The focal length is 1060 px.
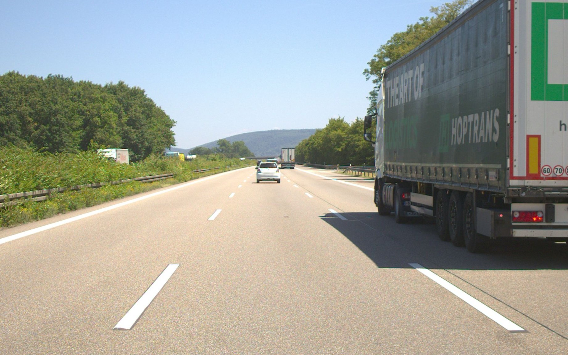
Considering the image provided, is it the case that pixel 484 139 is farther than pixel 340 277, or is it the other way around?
pixel 484 139

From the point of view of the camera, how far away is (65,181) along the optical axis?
104ft

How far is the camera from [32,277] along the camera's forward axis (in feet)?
45.7

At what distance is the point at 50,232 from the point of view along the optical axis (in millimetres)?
22516

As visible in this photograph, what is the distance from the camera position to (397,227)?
2462cm

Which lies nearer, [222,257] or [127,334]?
[127,334]

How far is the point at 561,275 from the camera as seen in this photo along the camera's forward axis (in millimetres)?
13744

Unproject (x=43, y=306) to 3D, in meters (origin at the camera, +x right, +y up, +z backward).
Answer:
(-2.55, -1.36, -11.22)

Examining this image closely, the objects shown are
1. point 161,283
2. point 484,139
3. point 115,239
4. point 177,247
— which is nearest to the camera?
point 161,283

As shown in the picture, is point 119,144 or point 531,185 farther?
point 119,144

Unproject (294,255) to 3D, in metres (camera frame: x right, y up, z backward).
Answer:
(0.18, -1.26, -17.16)

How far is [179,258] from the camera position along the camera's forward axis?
16583 mm

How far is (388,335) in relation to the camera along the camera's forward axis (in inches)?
370

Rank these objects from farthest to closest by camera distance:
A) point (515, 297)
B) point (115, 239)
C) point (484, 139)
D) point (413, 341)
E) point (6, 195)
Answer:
point (6, 195) → point (115, 239) → point (484, 139) → point (515, 297) → point (413, 341)

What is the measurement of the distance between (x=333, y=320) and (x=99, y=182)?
30.3 m

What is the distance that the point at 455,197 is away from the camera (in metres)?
19.4

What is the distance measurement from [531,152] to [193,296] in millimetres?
4680

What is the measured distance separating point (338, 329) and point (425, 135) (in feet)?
43.1

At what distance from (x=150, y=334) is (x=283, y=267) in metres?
6.07

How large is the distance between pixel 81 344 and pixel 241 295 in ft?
11.3

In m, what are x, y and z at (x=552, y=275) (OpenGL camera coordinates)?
(3.54, -1.29, -13.98)

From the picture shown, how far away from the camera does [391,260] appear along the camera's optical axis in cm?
1639

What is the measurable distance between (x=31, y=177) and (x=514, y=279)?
17.5 meters
